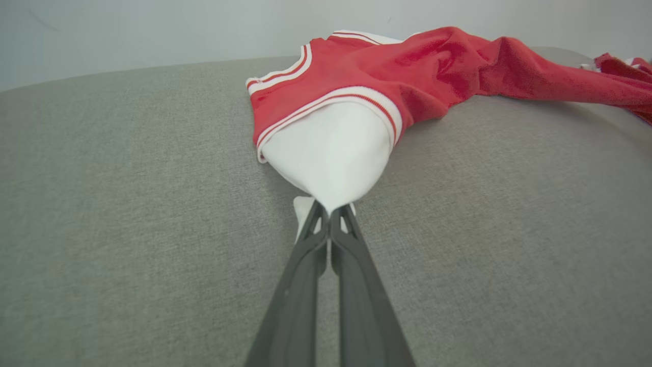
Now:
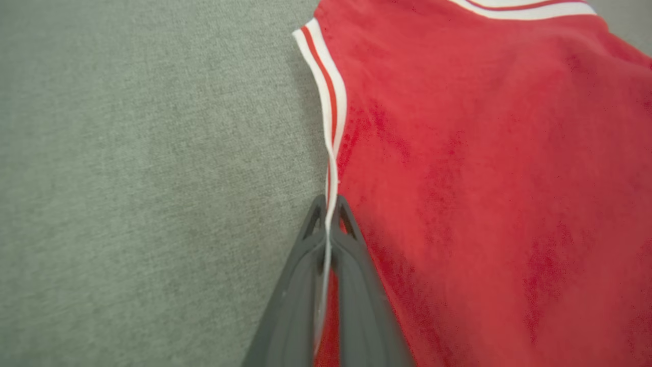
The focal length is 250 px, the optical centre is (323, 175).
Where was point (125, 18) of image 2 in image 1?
[230, 75]
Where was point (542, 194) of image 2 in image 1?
[440, 136]
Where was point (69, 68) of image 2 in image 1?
[203, 90]
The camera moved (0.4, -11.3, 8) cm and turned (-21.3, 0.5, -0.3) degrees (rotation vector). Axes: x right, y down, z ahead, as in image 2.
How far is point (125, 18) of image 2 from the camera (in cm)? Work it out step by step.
In image 1: (230, 75)
Lens distortion: too large to triangulate
Depth ≈ 12.7 cm
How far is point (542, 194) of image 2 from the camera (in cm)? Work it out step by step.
In image 1: (440, 136)
Lens distortion: too large to triangulate
Depth ≈ 10.1 cm
